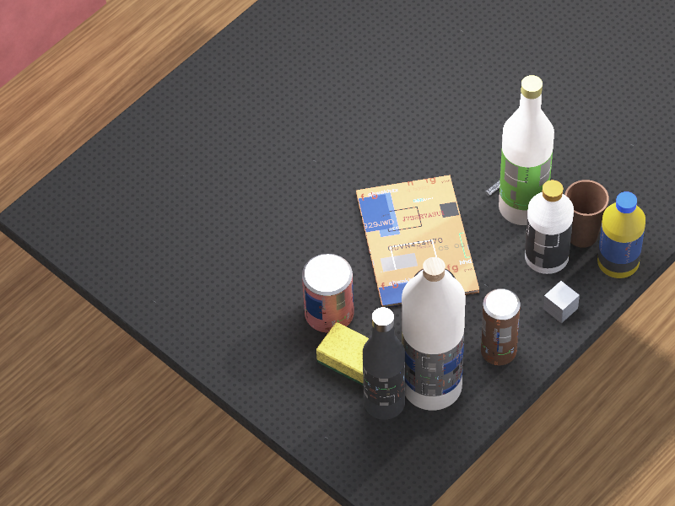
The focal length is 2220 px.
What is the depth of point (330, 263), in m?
3.260
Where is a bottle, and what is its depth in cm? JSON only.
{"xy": [548, 229], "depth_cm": 327.6}
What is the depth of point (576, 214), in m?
3.316
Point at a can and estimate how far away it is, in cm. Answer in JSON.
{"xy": [327, 292], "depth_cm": 323.2}
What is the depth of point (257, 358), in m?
3.300
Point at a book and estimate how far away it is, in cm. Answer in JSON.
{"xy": [414, 234], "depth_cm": 340.8}
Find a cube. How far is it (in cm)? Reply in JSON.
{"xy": [561, 302], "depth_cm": 329.8}
